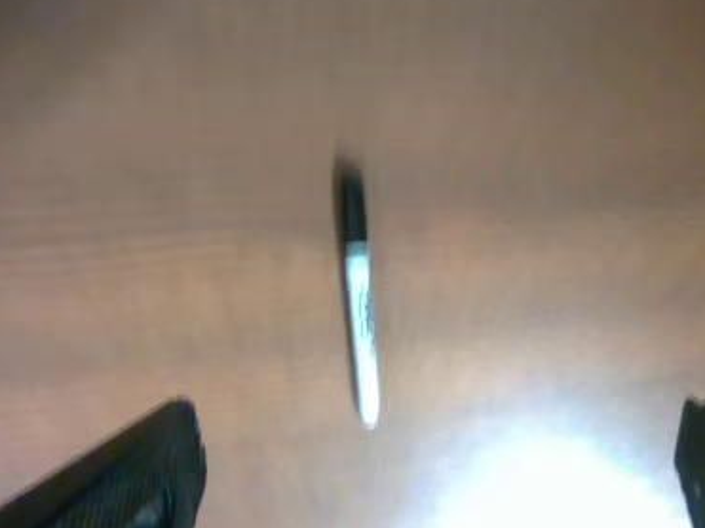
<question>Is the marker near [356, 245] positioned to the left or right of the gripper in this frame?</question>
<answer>left</answer>
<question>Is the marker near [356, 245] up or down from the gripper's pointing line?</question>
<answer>down</answer>
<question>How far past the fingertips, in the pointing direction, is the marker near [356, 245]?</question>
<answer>0.220 meters</answer>
